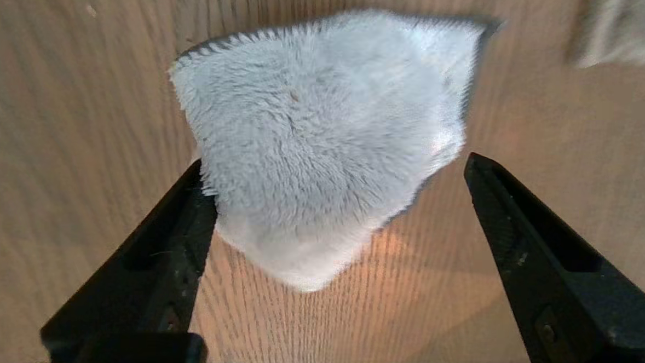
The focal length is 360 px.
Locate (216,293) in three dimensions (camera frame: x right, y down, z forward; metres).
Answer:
(-0.081, 0.084, 0.267)

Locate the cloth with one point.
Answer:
(321,138)

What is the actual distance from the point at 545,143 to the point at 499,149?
2.9 centimetres

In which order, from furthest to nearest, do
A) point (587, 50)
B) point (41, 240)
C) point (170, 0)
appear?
1. point (41, 240)
2. point (587, 50)
3. point (170, 0)

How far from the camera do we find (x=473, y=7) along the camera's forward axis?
0.173 metres

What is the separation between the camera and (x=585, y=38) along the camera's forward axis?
0.608 ft

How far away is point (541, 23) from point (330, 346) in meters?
0.286

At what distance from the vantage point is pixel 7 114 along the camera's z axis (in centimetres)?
17.9

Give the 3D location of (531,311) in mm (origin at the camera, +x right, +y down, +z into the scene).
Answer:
(51, 32, 88)

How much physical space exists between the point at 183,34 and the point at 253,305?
20.1 cm

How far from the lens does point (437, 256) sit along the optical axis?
0.268 metres

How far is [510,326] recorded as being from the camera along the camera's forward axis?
0.324 m

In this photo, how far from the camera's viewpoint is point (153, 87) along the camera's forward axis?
0.180m

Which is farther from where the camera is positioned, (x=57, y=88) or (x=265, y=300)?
(x=265, y=300)

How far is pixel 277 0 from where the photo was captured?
164 millimetres

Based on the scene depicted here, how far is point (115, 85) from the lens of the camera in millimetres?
177

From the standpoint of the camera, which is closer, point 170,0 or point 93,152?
point 170,0

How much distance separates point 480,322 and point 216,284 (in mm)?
230
